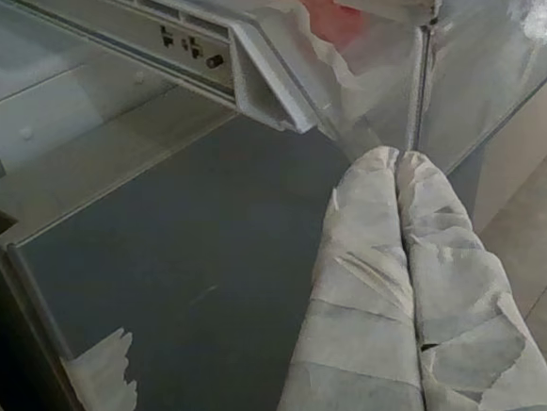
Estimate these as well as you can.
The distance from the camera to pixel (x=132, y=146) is 38.8cm.
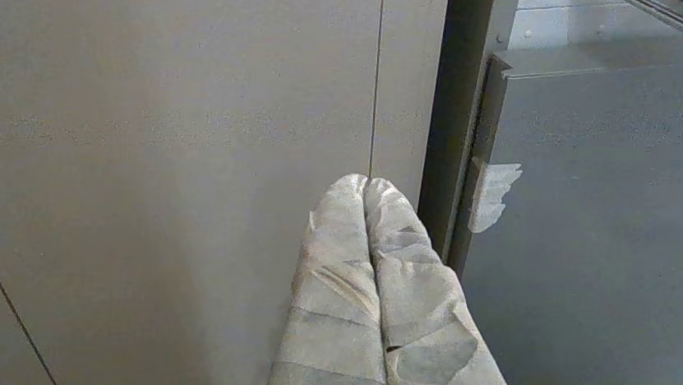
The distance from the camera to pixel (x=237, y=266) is 66.0cm.
